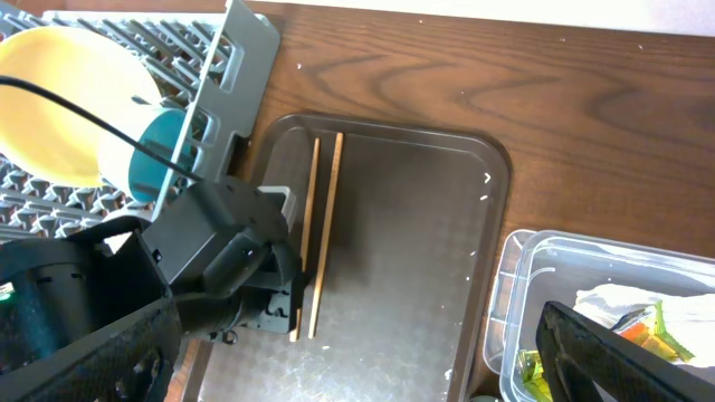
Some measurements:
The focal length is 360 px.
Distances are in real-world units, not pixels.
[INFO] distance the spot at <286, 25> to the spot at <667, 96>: 46.3 cm
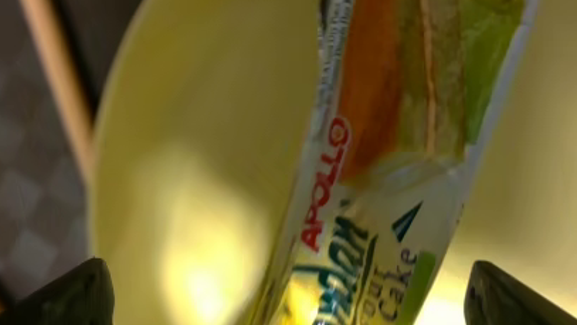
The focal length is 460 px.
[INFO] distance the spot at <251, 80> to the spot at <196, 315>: 6.5 cm
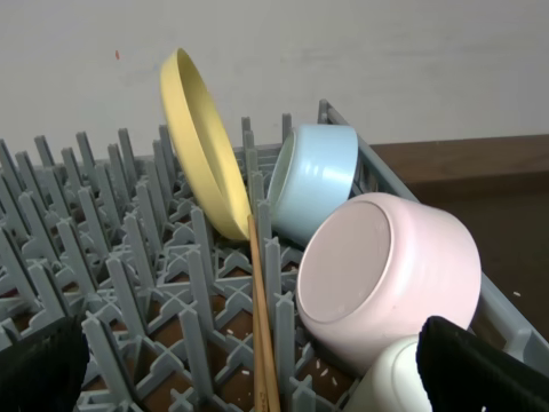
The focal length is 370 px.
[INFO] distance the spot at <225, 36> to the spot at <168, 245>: 32.1 cm
